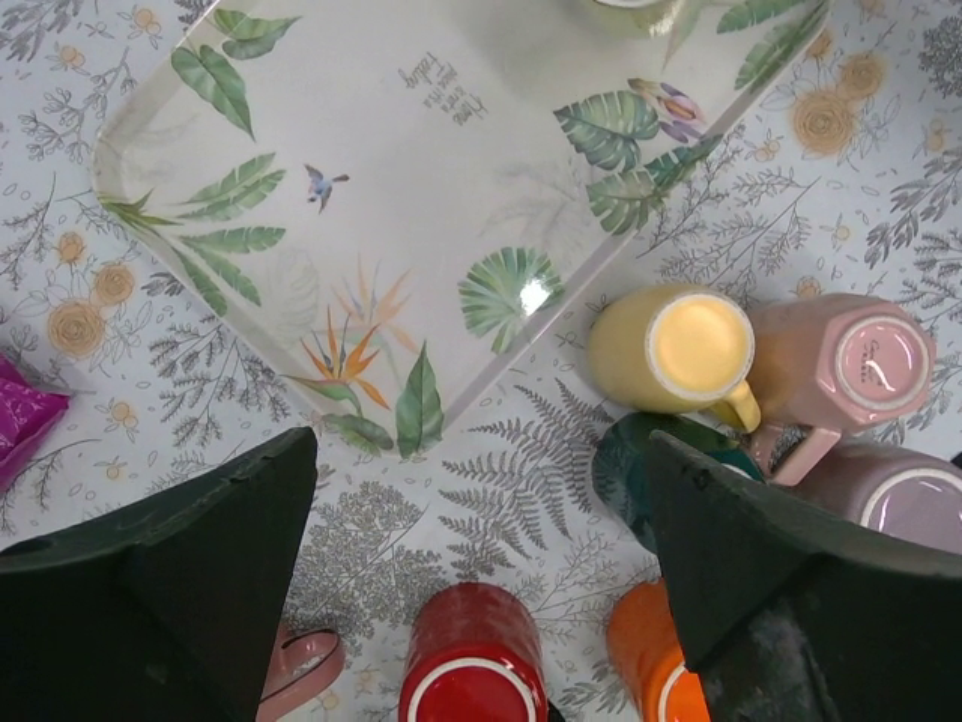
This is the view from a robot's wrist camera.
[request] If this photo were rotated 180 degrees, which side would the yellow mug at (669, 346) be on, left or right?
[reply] left
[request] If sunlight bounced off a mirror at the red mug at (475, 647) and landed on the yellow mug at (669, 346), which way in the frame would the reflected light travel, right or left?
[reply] right
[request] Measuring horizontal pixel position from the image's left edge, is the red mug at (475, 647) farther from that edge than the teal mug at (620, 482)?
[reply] no
